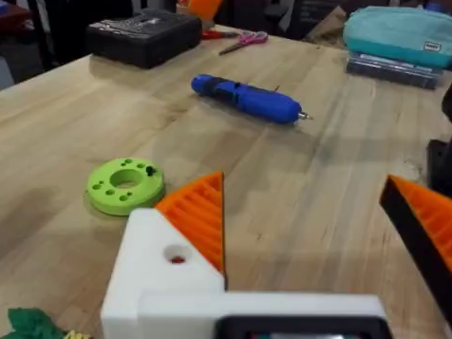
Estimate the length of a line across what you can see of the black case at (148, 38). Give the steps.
True size: about 26.5 cm
Edge pixels: (86, 38), (200, 38)
Apparent size = 200 - 86 = 114 px
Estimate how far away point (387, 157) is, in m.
0.514
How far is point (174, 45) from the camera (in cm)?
78.1
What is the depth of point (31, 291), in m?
0.310
